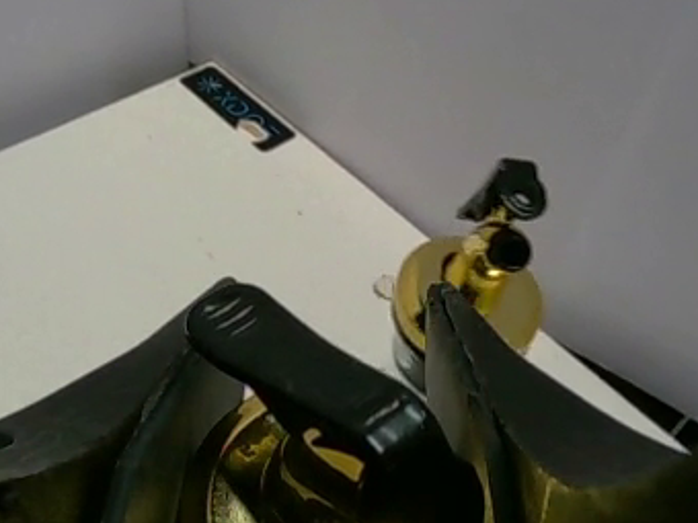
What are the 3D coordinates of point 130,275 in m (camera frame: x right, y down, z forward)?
(-0.139, 0.008, 0.516)

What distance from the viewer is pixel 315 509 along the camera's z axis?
100 millimetres

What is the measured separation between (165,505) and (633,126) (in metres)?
0.398

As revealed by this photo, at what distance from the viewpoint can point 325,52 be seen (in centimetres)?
57.1

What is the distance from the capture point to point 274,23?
59.3 cm

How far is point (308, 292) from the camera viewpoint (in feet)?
1.711

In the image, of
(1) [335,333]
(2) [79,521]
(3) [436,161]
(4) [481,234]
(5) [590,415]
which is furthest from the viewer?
(3) [436,161]

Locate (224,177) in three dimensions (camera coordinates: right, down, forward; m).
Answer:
(-0.090, -0.061, 0.582)

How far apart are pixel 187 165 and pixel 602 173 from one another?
293 mm

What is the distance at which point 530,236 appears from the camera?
0.522 metres

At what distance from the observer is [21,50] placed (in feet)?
1.906

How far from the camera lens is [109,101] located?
26.36 inches

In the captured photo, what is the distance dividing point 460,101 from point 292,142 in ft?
0.514

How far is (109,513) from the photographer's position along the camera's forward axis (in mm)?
73

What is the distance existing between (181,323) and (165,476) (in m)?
0.028

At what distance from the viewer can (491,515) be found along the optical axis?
0.254 feet

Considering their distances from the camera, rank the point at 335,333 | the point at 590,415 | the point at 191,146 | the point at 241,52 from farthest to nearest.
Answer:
the point at 241,52 > the point at 191,146 > the point at 335,333 > the point at 590,415

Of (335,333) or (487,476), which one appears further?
(335,333)

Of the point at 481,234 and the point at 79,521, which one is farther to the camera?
the point at 481,234

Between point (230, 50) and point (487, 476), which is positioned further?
point (230, 50)

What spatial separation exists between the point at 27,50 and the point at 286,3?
0.193 meters

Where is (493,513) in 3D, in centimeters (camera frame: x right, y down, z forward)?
(1.4, 2.3, 7.6)

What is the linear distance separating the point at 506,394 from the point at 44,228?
0.494 m
